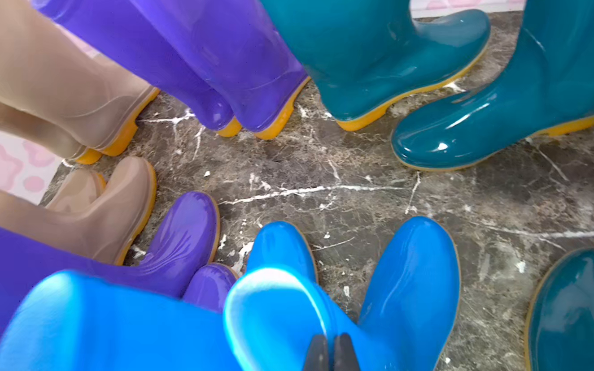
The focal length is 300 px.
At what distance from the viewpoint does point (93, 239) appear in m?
0.444

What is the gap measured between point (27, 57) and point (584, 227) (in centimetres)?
72.5

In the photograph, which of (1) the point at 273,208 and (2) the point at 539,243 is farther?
(1) the point at 273,208

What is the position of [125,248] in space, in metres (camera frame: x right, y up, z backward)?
(-0.257, -0.088, -0.488)

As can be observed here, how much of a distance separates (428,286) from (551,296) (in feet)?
0.360

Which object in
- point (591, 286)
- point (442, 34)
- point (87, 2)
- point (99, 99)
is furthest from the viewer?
point (99, 99)

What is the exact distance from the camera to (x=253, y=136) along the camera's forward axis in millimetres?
499

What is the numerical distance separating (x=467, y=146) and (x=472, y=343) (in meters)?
0.194

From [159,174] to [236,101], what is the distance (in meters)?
0.226

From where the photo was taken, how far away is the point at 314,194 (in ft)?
1.381

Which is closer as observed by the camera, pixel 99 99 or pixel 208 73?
pixel 208 73

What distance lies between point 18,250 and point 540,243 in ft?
1.592

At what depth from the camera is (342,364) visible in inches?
3.06

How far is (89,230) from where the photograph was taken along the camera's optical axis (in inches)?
17.42

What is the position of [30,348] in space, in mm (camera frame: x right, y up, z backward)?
(-107, -62, -135)

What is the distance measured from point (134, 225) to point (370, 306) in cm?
38.3

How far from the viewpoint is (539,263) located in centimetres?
29.4

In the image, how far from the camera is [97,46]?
323 millimetres

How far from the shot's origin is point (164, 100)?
0.618m

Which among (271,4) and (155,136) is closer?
(271,4)

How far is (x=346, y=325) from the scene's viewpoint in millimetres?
113

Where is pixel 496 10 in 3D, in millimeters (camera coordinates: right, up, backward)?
(298, 243, -416)

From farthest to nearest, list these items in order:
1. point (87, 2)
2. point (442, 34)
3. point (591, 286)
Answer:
point (442, 34)
point (87, 2)
point (591, 286)
